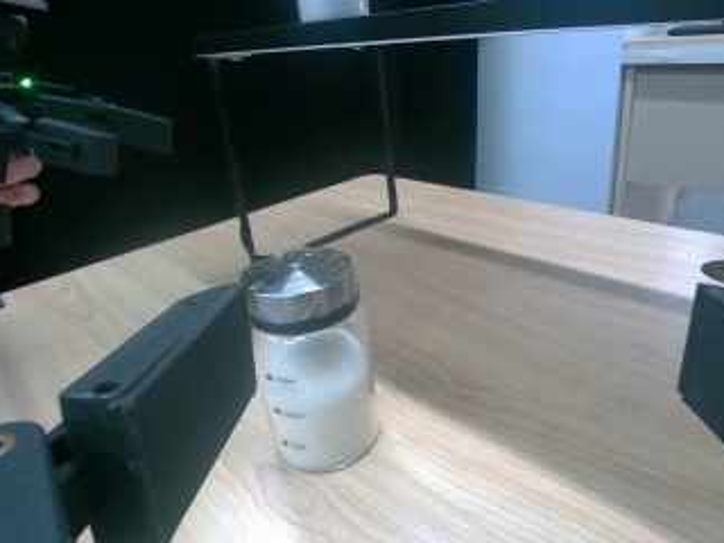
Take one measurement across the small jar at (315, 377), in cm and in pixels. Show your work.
Physical size ≈ 14.3 cm
Edge pixels: (297, 250), (329, 470)
Size in pixels = √((329 − 297)² + (470 − 250)²) = 222 px
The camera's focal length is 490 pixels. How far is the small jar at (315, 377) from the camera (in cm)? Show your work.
Distance from the camera = focal length × physical size / size in pixels = 490 × 14.3 / 222 = 31.6 cm
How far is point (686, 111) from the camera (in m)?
1.605
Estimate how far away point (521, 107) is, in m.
1.992
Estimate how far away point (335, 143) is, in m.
1.115
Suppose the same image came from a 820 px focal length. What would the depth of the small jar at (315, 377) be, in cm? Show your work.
Distance from the camera = focal length × physical size / size in pixels = 820 × 14.3 / 222 = 52.8 cm
